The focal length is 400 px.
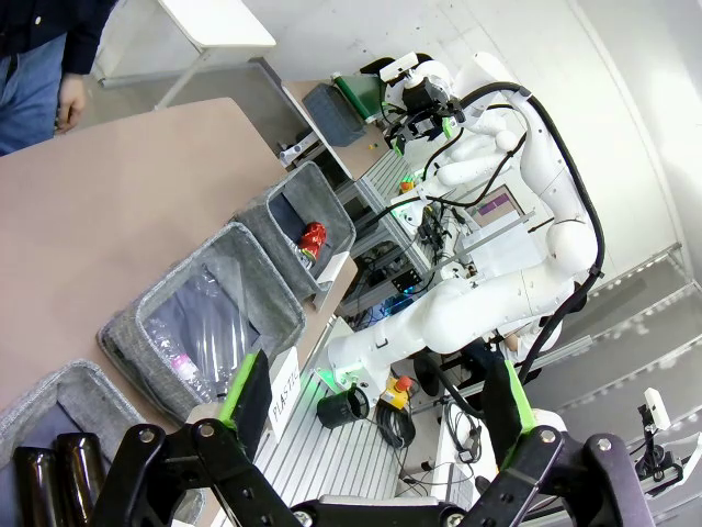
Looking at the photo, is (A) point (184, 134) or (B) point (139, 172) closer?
(B) point (139, 172)

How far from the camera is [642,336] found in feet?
8.309

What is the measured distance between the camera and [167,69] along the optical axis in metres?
2.122

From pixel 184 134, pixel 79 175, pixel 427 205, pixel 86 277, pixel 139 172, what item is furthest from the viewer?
pixel 427 205

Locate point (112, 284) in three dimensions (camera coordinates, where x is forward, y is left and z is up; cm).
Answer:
(50.7, 34.7, -2.2)

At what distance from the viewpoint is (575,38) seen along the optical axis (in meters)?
2.389

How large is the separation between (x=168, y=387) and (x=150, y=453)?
1.315 ft

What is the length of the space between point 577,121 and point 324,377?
2971mm

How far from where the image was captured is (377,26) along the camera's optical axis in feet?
9.289

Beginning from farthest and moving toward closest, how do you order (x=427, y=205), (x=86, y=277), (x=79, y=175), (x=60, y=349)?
1. (x=427, y=205)
2. (x=79, y=175)
3. (x=86, y=277)
4. (x=60, y=349)

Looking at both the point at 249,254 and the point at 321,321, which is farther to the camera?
the point at 321,321

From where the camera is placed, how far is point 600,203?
2.972 meters

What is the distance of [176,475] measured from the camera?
89 millimetres

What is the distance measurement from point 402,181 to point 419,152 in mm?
616

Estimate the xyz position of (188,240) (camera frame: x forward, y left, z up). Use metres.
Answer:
(0.664, 0.288, 0.050)

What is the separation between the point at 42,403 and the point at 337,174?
198.7 cm

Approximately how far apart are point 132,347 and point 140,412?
0.106 m

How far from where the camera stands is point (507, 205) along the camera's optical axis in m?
2.469

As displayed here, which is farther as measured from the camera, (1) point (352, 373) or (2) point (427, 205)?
(2) point (427, 205)

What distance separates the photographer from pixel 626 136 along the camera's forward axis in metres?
2.615

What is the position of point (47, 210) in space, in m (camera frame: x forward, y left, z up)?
(0.455, 0.441, 0.086)

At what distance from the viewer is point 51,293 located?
42.0 cm

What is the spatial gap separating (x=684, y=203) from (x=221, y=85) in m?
3.886
